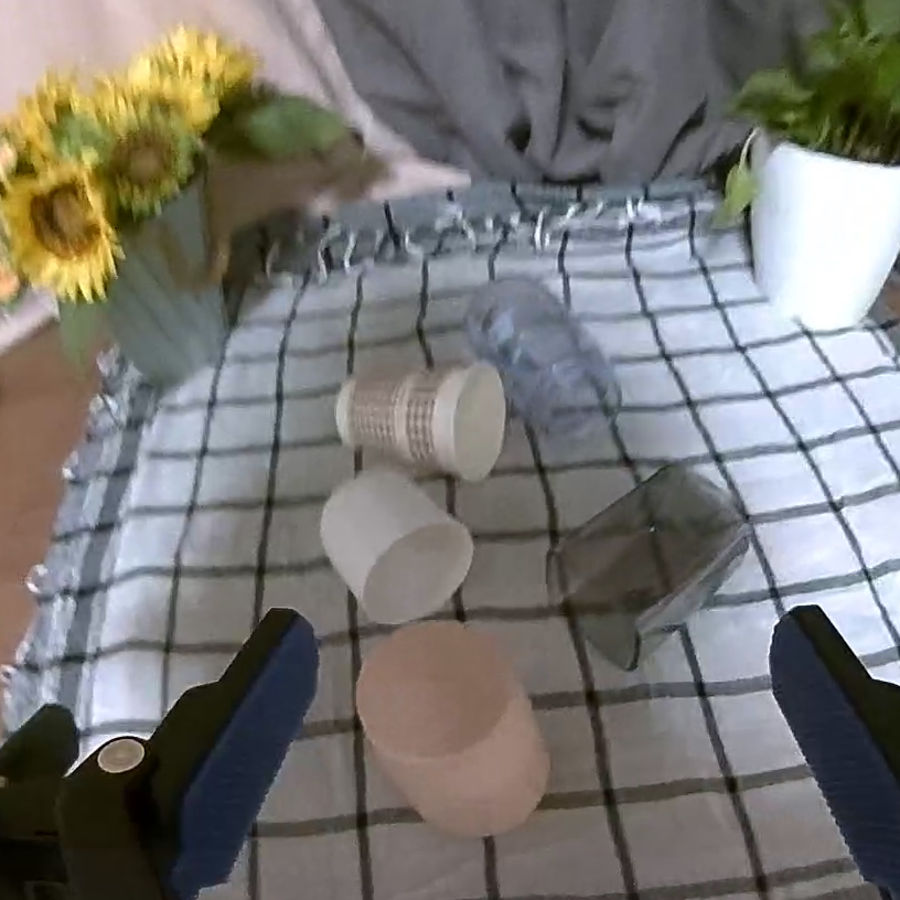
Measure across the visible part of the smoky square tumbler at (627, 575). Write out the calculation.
Real size ~ 10.8 cm
Edge pixels: (574, 623), (725, 490)
Size in the image = sqrt((725 - 574)**2 + (623 - 490)**2) = 201 px
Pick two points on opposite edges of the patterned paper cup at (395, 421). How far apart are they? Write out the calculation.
Real size ~ 11.0 cm
Edge pixels: (335, 421), (505, 421)
Size in the image = 505 - 335 = 170 px
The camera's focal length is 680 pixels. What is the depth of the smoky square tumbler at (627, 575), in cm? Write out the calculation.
Distance from the camera = focal length * real size / size in the image = 680 * 10.8 / 201 = 36.5 cm
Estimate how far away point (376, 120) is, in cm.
61.6
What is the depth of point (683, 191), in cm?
62.4
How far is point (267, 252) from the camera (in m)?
0.601
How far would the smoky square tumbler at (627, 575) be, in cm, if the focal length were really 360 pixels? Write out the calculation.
Distance from the camera = focal length * real size / size in the image = 360 * 10.8 / 201 = 19.3 cm
